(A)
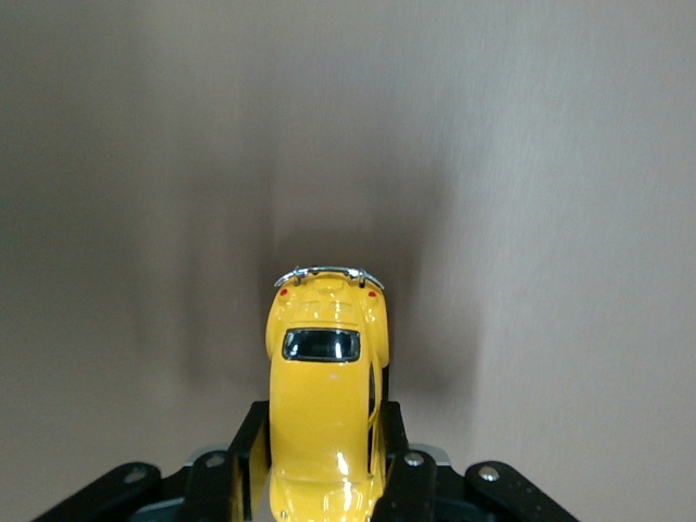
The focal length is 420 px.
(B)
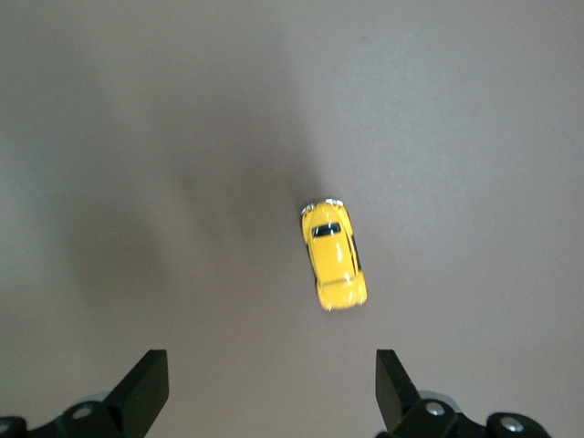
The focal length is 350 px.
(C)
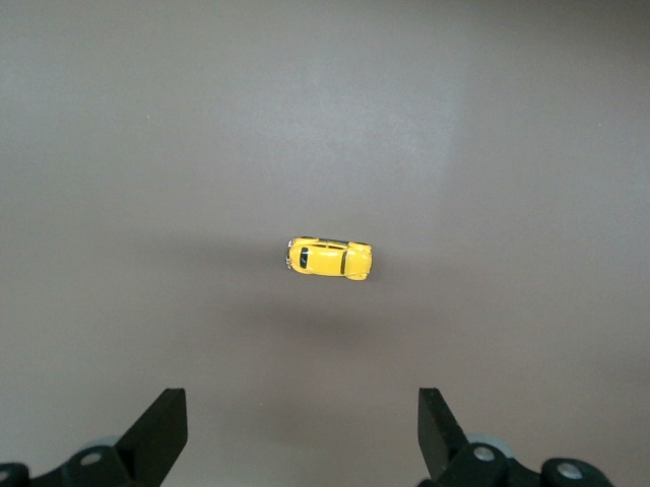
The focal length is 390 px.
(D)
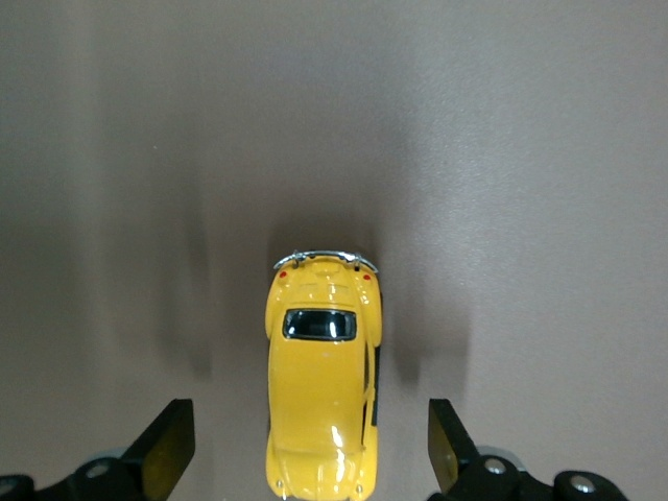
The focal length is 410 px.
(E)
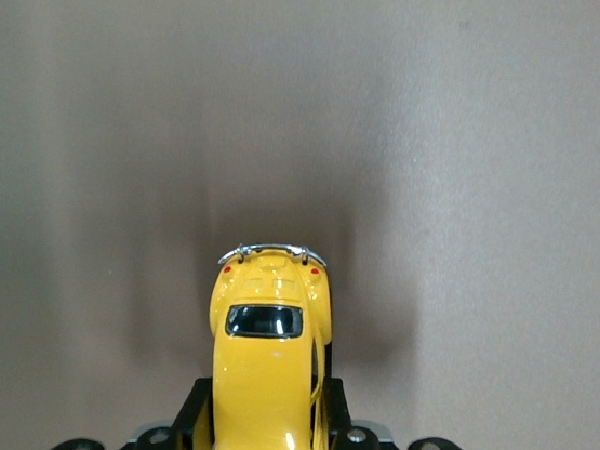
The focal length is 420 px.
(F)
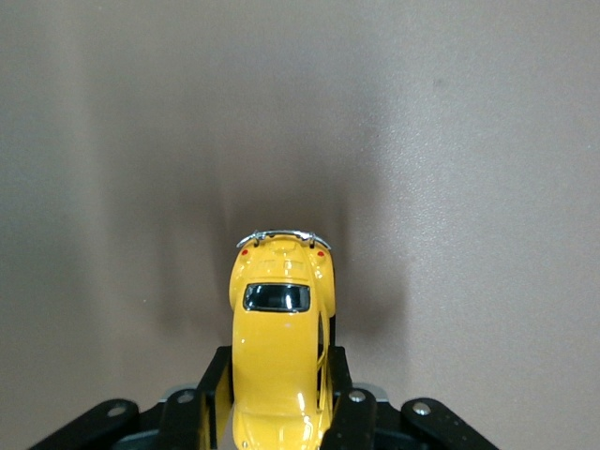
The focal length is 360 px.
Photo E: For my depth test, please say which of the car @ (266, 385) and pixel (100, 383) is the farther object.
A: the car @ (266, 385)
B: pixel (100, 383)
B
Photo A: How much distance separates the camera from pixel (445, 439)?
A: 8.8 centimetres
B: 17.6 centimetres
B
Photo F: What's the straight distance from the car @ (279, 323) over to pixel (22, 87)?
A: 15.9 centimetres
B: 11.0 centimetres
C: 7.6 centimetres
A
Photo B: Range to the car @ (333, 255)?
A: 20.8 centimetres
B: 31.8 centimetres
B
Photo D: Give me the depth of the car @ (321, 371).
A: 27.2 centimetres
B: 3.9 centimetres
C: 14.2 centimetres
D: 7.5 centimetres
C
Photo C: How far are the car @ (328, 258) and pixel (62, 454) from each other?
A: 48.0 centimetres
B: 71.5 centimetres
A
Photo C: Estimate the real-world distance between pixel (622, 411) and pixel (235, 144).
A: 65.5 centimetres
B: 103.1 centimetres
A
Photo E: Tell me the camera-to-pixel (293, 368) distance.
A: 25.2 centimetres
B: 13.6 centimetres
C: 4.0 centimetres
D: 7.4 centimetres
B
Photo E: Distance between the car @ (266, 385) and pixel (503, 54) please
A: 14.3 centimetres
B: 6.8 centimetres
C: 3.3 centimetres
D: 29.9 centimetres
A
